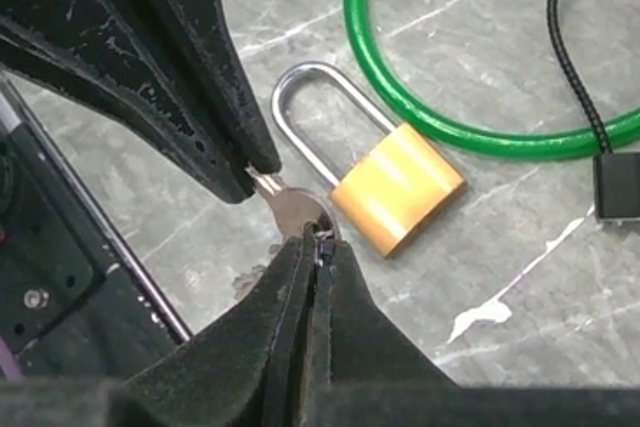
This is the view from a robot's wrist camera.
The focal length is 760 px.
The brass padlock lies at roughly 378 millimeters from the camera.
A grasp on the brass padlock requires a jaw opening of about 47 millimeters.
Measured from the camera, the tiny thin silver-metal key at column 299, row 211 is 154 millimeters away.
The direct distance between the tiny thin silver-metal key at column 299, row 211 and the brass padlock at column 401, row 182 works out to 228 millimeters.
